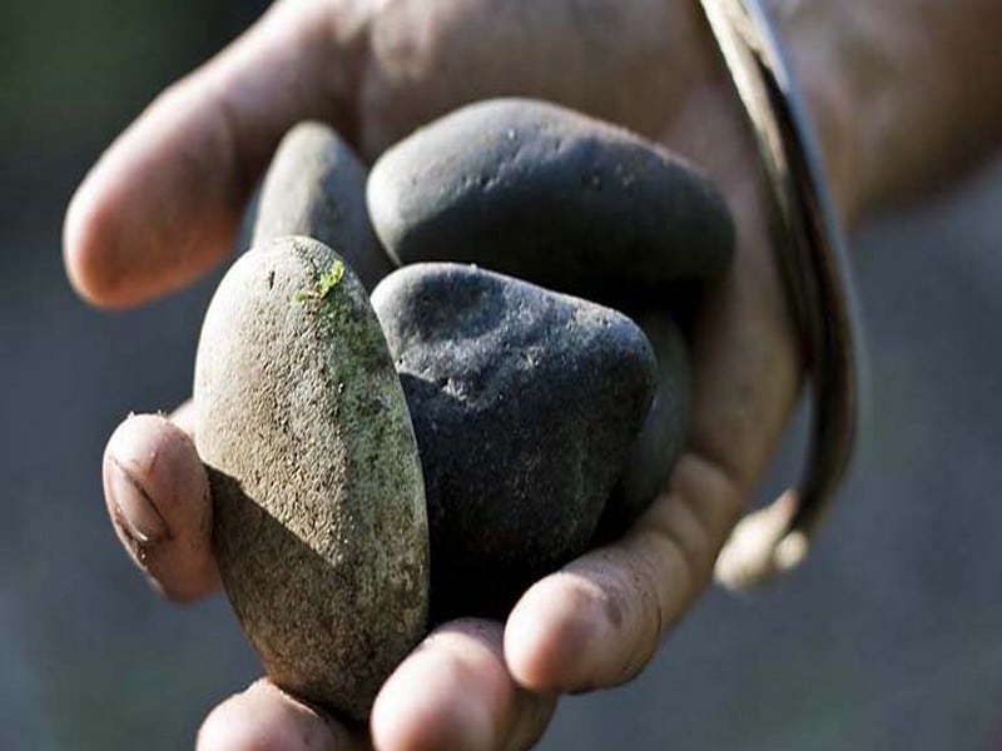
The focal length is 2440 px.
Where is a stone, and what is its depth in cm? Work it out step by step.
Position in the image: (311, 475)
Endpoints: (273, 242), (356, 719)
Apparent size = √((356 - 273)² + (719 - 242)²) = 484 px
Physical size ≈ 8.2 cm
Depth = focal length · physical size / apparent size = 2440 · 8.2 / 484 = 41.3 cm
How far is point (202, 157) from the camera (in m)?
0.536
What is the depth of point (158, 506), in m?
0.414
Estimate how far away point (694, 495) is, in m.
0.488
